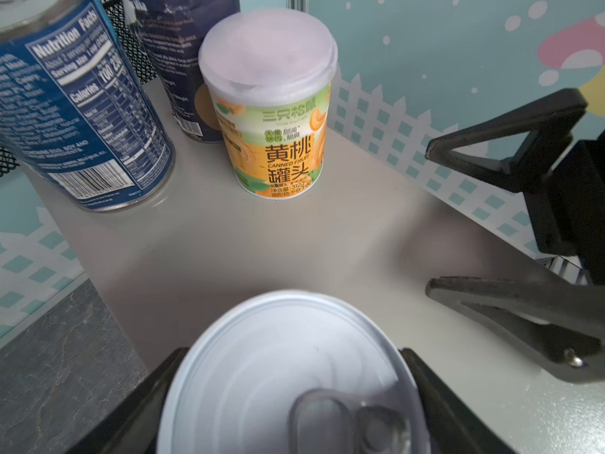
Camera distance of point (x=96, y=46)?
About 0.120 m.
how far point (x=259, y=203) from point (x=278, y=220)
About 0.020 m.
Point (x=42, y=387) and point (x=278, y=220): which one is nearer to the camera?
Point (x=278, y=220).
